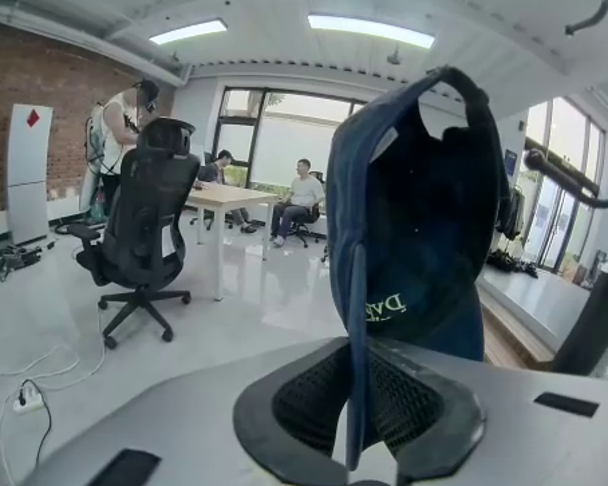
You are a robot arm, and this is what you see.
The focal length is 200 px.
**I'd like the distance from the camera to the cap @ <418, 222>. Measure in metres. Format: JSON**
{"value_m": 0.13}

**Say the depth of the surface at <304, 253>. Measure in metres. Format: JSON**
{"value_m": 2.65}

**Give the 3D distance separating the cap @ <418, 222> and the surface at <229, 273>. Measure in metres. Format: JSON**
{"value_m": 1.93}

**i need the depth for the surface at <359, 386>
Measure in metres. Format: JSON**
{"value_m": 0.09}

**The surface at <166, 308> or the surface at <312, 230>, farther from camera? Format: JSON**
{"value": "surface at <312, 230>"}

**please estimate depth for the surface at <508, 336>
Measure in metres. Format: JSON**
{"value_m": 0.99}

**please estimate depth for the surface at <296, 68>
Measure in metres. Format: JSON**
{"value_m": 2.74}

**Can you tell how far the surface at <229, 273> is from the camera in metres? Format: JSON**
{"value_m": 1.87}

